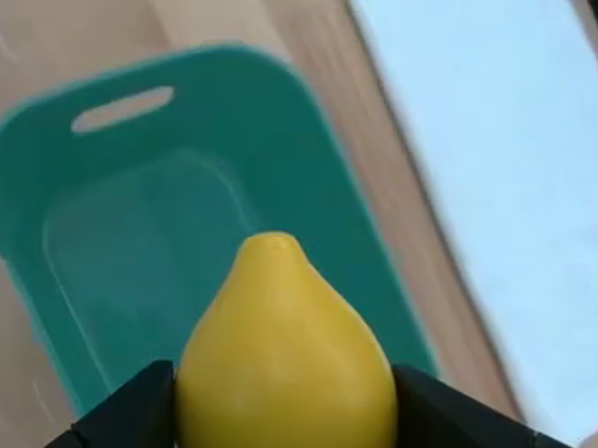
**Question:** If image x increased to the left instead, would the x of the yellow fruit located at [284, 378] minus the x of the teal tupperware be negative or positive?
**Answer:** Negative.

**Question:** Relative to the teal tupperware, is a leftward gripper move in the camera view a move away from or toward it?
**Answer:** Toward.

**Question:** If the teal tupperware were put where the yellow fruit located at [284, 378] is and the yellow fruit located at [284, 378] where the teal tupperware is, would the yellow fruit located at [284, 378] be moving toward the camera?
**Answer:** No.

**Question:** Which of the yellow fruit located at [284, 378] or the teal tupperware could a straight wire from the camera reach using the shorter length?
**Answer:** The yellow fruit.

